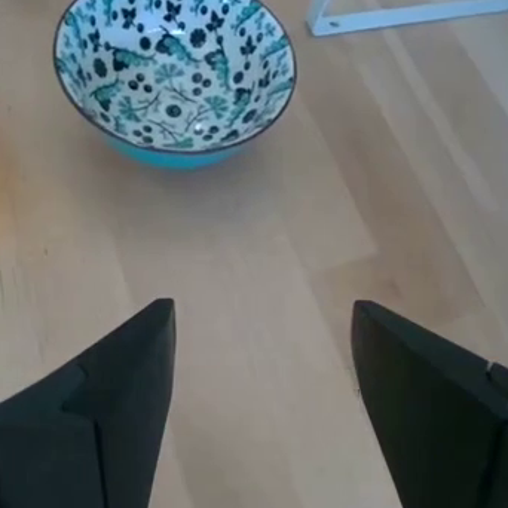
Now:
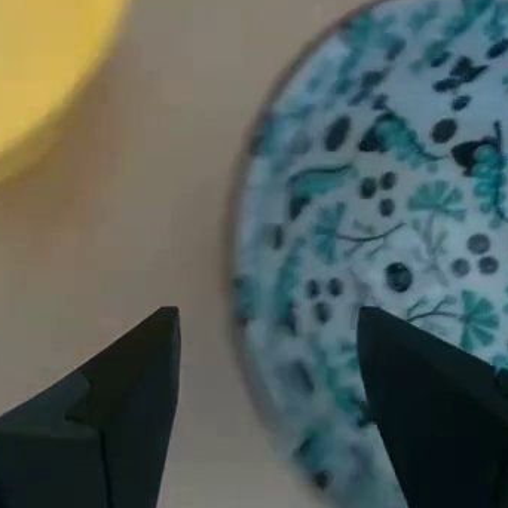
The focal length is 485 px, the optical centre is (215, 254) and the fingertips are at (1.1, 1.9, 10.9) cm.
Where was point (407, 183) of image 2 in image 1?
[149, 73]
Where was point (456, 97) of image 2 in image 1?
[136, 26]
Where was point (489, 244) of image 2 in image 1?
[200, 75]
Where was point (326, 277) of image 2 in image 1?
[140, 126]
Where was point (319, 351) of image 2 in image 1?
[155, 151]
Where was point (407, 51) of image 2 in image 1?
[98, 18]
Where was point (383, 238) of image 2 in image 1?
[156, 100]
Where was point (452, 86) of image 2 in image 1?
[130, 23]
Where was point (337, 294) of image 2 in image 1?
[150, 131]
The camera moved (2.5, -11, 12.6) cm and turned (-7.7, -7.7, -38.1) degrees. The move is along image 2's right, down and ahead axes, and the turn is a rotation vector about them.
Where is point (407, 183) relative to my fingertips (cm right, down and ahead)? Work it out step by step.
In image 1: (149, 73)
Lens distortion: small
Corrected for the turn = (149, 73) rotated by (7.7, 7.7, 38.1) degrees = (364, 16)
Shift in y = 16 - 183 = -167 px
Pixels from centre = 16 - 254 = -238 px
Depth = (focal length * move down - pixels from centre * move ahead) / shift = (485 * (-11) - (-238) * 12.6) / (-167) = (-5335 - (-2998.8)) / (-167) = -2336.2 / (-167) = 14.0 cm
Right of the camera = (x - centre x) * depth / focal length = (407 - 215) * 14.0 / 485 = 5.5 cm
Down from the camera = (y - centre y) * depth / focal length = (183 - 254) * 14.0 / 485 = -2.0 cm
From the fingertips = (right, down, depth) - fingertips = (5.5, -2.0, 14.0) - (1.1, 1.9, 10.9) = (4.4, -3.9, 3.1) cm
Between the fingers? no
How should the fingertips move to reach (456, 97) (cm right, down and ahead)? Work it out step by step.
In image 1: (136, 26)
Lens distortion: small
Corrected for the turn = (136, 26) rotated by (7.7, 7.7, 38.1) degrees = (386, -36)
Shift in y = -36 - 97 = -133 px
Pixels from centre = -36 - 254 = -290 px
Depth = (focal length * move down - pixels from centre * move ahead) / shift = (485 * (-11) - (-290) * 12.6) / (-133) = (-5335 - (-3654)) / (-133) = -1681 / (-133) = 12.6 cm
Right of the camera = (x - centre x) * depth / focal length = (456 - 215) * 12.6 / 485 = 6.3 cm
Down from the camera = (y - centre y) * depth / focal length = (97 - 254) * 12.6 / 485 = -4.1 cm
From the fingertips = (right, down, depth) - fingertips = (6.3, -4.1, 12.6) - (1.1, 1.9, 10.9) = (5.2, -6.0, 1.7) cm
Between the fingers? no
